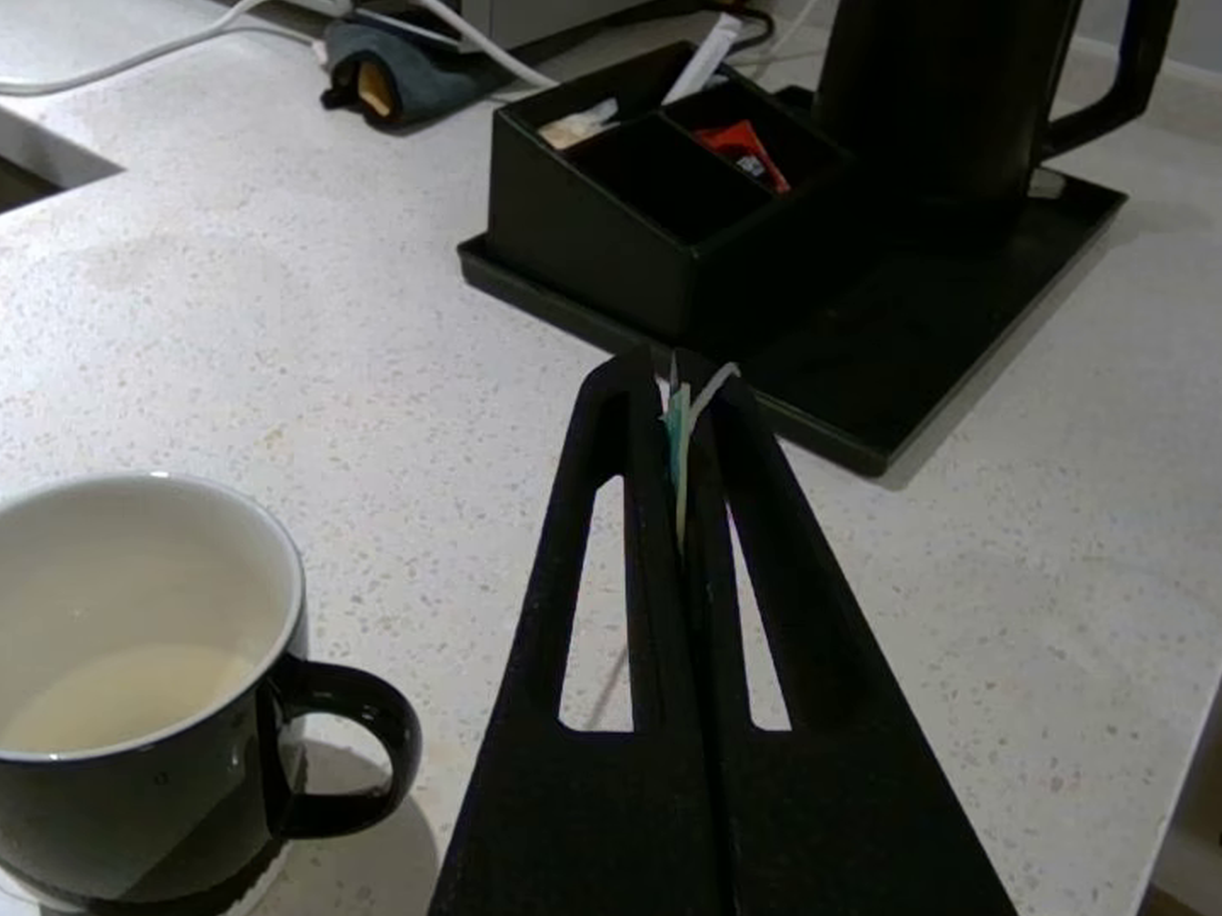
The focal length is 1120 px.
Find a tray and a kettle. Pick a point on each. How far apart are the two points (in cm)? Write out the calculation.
Tray: pixel (939, 328), depth: about 54.6 cm
Kettle: pixel (974, 24), depth: about 55.5 cm
Offset across the image: about 15.4 cm
Depth offset = 55.5 - 54.6 = 0.9 cm
Total distance = sqrt(offset across the image^2 + depth offset^2) = sqrt(15.4^2 + 0.9^2) = 15.4 cm
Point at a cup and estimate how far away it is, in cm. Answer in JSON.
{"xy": [99, 704], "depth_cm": 29.9}
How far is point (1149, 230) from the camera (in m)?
0.668
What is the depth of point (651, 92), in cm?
58.2
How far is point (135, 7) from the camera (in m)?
0.845
